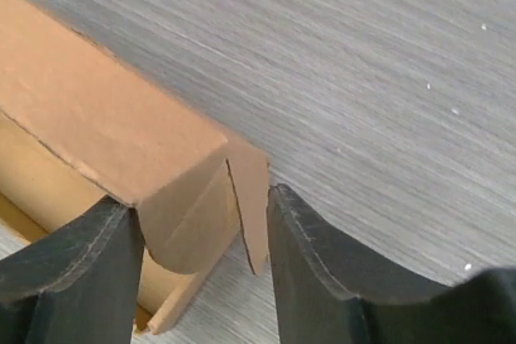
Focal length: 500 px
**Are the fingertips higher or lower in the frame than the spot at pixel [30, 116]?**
Lower.

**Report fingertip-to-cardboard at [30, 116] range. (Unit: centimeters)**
5.4 cm.

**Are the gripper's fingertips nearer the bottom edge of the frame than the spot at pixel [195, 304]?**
No.

